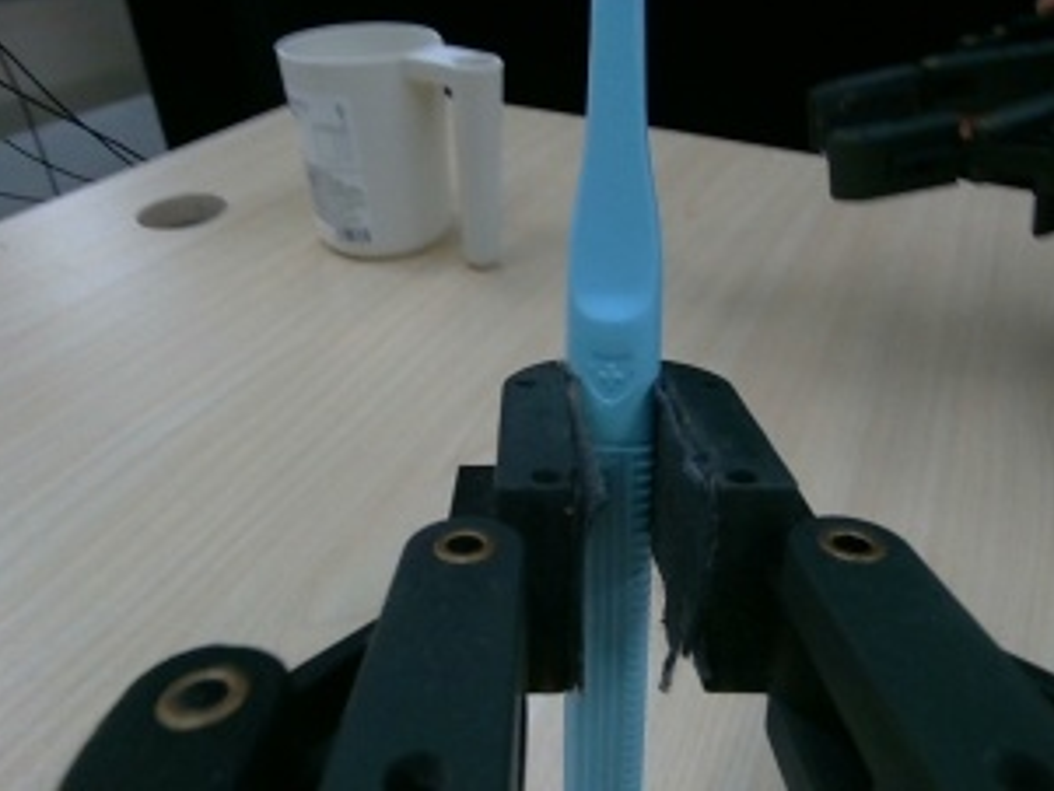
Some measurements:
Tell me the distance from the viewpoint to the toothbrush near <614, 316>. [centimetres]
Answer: 8.6 cm.
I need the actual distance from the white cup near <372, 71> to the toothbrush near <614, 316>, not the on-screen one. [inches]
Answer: They're about 11.1 in apart.
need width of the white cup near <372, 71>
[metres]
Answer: Close to 0.092 m.
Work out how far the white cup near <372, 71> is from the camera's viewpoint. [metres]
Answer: About 0.326 m.
